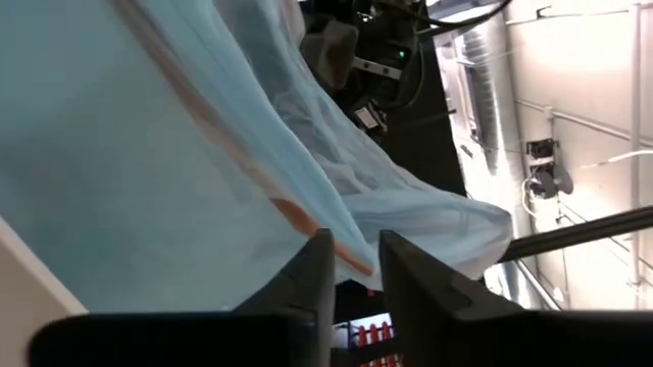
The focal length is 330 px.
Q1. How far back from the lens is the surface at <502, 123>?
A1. 396.7 cm

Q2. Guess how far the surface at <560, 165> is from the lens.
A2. 336.7 cm

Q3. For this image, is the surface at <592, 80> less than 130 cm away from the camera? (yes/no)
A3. No

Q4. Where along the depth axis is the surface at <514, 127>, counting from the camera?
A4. 398.3 cm

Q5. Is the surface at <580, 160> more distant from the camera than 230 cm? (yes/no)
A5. Yes

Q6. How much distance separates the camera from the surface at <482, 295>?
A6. 6.3 cm

